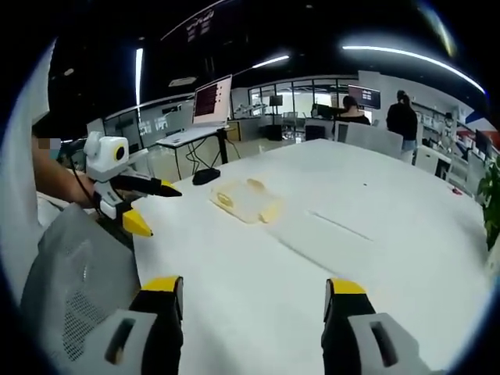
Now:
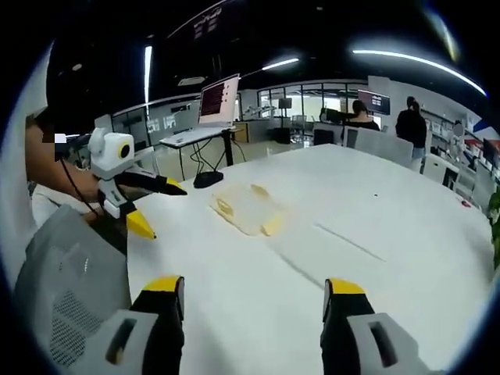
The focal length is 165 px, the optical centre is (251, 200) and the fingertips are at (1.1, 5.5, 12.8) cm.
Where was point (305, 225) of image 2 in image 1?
[300, 213]
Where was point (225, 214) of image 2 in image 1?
[225, 206]
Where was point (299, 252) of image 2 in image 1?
[296, 236]
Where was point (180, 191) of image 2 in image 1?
[175, 192]
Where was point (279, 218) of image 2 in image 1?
[276, 207]
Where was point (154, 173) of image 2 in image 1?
[149, 176]
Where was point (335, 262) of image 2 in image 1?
[330, 245]
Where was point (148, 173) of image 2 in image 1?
[142, 175]
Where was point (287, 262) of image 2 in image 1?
[285, 246]
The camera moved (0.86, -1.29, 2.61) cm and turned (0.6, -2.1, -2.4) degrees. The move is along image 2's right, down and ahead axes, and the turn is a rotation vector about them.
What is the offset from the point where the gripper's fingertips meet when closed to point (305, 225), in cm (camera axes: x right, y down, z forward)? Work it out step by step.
Same point in image 1: (300, 213)
Lens distortion: small
Without the rotation = (300, 213) rotated by (-0.6, 2.1, 2.4) degrees = (306, 217)
Parallax in y = 217 − 225 = -8 px, too small to triangulate
Depth by eye ≈ 30.0 cm
Right of the camera ≈ 10.3 cm
Down from the camera ≈ 4.8 cm
From the fingertips = (right, down, depth) − fingertips = (10.3, 4.8, 30.0) − (1.1, 5.5, 12.8) = (9.2, -0.7, 17.2) cm
Between the fingers? no
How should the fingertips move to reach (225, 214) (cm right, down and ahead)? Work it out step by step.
Same point in image 1: (225, 206)
Lens distortion: small
Without the rotation = (225, 206) rotated by (-0.6, 2.1, 2.4) degrees = (231, 207)
Parallax in y = 207 − 214 = -7 px, too small to triangulate
Depth by eye ≈ 34.1 cm
Right of the camera ≈ -5.5 cm
Down from the camera ≈ 3.0 cm
From the fingertips = (right, down, depth) − fingertips = (-5.5, 3.0, 34.1) − (1.1, 5.5, 12.8) = (-6.6, -2.5, 21.3) cm
Between the fingers? no
